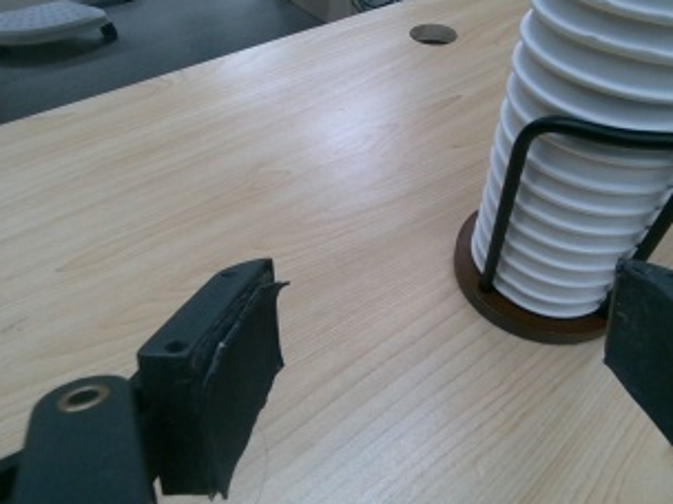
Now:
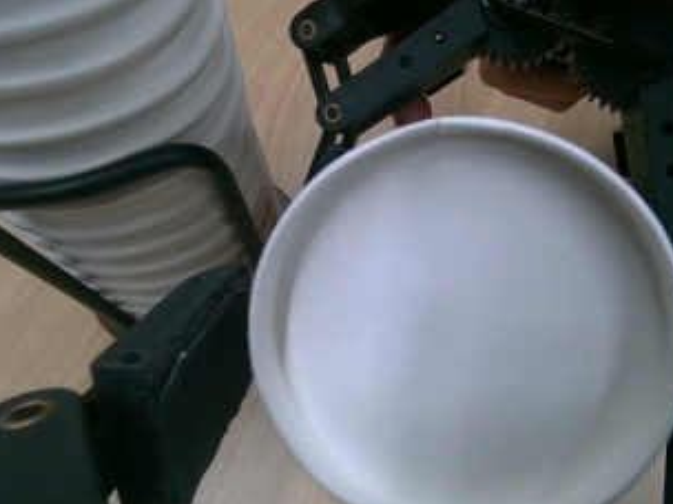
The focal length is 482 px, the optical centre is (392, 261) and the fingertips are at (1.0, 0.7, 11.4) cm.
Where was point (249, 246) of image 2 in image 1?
[637, 254]
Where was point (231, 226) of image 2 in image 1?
[641, 229]
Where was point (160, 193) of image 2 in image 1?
[638, 170]
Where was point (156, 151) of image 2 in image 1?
out of view
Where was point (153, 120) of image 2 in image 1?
out of view
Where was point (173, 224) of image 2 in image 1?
[618, 200]
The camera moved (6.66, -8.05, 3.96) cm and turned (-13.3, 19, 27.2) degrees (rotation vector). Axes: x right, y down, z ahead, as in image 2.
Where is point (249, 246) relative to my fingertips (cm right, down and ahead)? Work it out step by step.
Match in image 1: (637, 254)
Lens distortion: small
Corrected for the turn = (637, 254) rotated by (13.3, -19, -27.2) degrees = (418, 78)
Shift in x = 418 - 249 = 169 px
Pixels from centre = 418 - 392 = 26 px
Depth = (focal length * move right - pixels from centre * move ahead) / shift = (482 * 6.66 - 26 * 3.96) / 169 = (3210.12 - 102.96) / 169 = 3107.16 / 169 = 18.4 cm
Right of the camera = (x - centre x) * depth / focal length = (249 - 392) * 18.4 / 482 = -5.5 cm
Down from the camera = (y - centre y) * depth / focal length = (246 - 261) * 18.4 / 482 = -0.6 cm
From the fingertips = (right, down, depth) - fingertips = (-5.5, -0.6, 18.4) - (1.0, 0.7, 11.4) = (-6.5, -1.3, 7.0) cm
If I closed now, would that point be between the fingertips? no
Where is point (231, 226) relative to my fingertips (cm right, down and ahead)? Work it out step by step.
Match in image 1: (641, 229)
Lens distortion: small
Corrected for the turn = (641, 229) rotated by (13.3, -19, -27.2) degrees = (412, 52)
Shift in x = 412 - 231 = 181 px
Pixels from centre = 412 - 392 = 20 px
Depth = (focal length * move right - pixels from centre * move ahead) / shift = (482 * 6.66 - 20 * 3.96) / 181 = (3210.12 - 79.2) / 181 = 3130.92 / 181 = 17.3 cm
Right of the camera = (x - centre x) * depth / focal length = (231 - 392) * 17.3 / 482 = -5.8 cm
Down from the camera = (y - centre y) * depth / focal length = (226 - 261) * 17.3 / 482 = -1.3 cm
From the fingertips = (right, down, depth) - fingertips = (-5.8, -1.3, 17.3) - (1.0, 0.7, 11.4) = (-6.8, -2.0, 5.9) cm
If I closed now, would that point be between the fingertips? no
